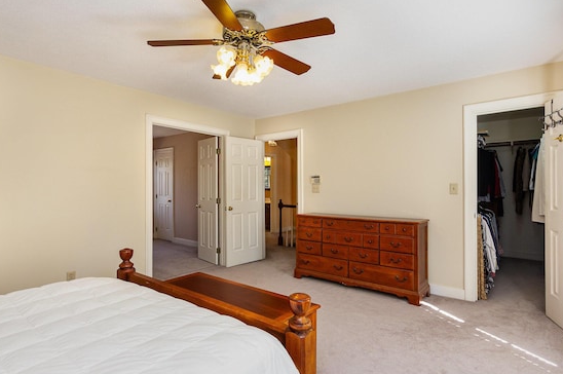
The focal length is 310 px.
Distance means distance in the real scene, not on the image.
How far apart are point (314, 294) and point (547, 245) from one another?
2300 millimetres

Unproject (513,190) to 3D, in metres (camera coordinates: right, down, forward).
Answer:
(3.78, 0.06, 5.33)

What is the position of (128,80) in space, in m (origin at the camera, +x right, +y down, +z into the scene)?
(-1.70, -1.18, 3.39)

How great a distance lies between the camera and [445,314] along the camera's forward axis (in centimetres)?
310

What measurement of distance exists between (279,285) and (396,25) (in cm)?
300

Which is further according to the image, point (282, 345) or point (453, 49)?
point (453, 49)

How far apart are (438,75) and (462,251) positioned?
191cm

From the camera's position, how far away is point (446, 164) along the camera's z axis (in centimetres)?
364

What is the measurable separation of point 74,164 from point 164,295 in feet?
7.40

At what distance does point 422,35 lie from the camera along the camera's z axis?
2.49 metres

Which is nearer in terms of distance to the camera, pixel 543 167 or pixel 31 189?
pixel 31 189

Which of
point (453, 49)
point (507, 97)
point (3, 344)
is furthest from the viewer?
point (507, 97)

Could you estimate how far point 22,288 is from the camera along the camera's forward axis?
2764mm

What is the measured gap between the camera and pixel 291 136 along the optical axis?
16.3 ft

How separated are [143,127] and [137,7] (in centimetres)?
196

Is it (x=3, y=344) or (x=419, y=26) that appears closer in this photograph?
(x=3, y=344)

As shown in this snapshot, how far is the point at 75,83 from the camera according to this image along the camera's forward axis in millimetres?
3175

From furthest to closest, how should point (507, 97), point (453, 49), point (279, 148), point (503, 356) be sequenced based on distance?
point (279, 148) > point (507, 97) > point (453, 49) > point (503, 356)

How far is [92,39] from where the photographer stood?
2444 millimetres

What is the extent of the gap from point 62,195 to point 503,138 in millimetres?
6433

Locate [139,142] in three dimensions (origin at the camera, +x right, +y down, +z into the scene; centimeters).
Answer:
(-174, -54, 373)

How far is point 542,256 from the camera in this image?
5.16 metres

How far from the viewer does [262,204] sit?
5370 mm
